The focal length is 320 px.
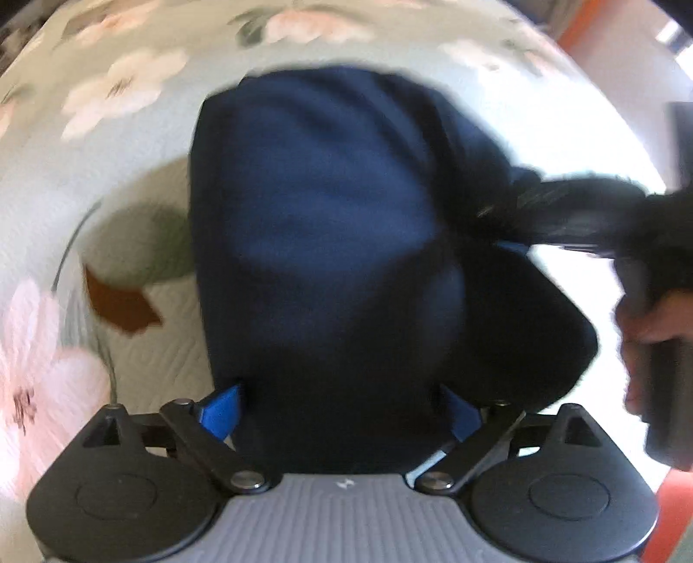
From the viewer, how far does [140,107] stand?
0.908 ft

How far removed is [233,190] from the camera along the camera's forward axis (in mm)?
134

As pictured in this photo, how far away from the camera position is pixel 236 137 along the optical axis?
5.44 inches

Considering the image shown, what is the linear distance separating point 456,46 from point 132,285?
63.4cm

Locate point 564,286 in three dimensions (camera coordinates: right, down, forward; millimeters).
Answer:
(238, -19, 289)

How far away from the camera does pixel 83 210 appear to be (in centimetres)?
22.4

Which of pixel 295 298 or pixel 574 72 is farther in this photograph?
pixel 574 72

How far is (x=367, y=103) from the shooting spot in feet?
0.50

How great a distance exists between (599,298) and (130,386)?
0.48 m

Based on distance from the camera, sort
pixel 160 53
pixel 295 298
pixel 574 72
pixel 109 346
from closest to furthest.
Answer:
pixel 295 298 < pixel 109 346 < pixel 160 53 < pixel 574 72

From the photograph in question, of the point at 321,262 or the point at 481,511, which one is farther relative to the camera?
the point at 321,262

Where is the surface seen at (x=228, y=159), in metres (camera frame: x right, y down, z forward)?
(-0.055, -0.069, 0.137)

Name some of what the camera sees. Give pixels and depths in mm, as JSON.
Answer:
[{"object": "navy garment", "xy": [325, 216], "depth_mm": 137}, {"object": "floral bedspread", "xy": [129, 87], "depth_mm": 287}]

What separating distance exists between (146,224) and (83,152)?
0.17 m

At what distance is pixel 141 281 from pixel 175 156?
12.8cm

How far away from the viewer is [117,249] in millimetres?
218

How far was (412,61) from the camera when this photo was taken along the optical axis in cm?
37.7

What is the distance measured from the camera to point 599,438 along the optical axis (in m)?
0.06
